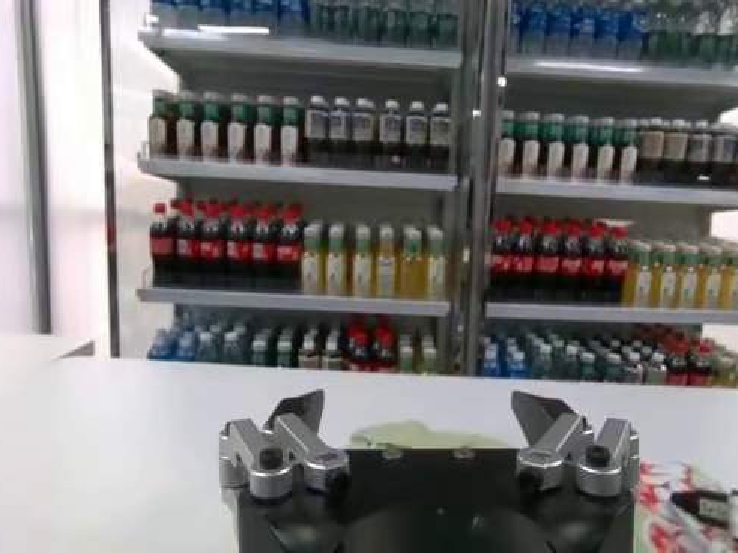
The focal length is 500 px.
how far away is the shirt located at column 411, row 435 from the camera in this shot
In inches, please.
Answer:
19.2 inches.
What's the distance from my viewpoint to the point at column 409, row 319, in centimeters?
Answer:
164.2 centimeters.
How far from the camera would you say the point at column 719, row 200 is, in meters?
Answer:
1.385 meters.
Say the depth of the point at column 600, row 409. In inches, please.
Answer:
22.0 inches.
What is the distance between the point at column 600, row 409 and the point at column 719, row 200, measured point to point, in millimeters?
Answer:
1179 millimeters.
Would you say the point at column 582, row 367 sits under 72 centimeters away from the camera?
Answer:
No.
